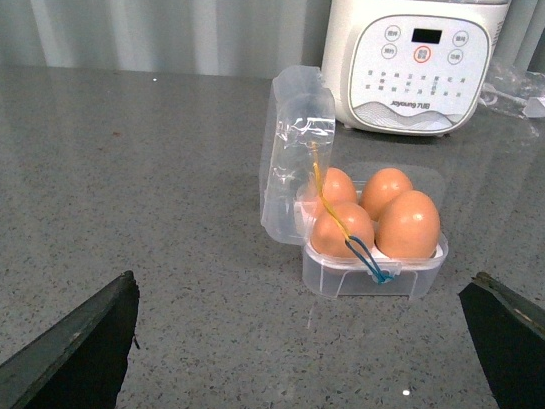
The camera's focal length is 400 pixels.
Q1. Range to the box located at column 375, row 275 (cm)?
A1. 26.3 cm.

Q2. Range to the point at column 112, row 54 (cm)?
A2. 73.0 cm.

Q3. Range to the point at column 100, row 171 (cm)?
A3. 42.2 cm.

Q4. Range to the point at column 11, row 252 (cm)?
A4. 30.4 cm.

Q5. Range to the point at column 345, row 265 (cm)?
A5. 26.5 cm.

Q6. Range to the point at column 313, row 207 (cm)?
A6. 25.3 cm.

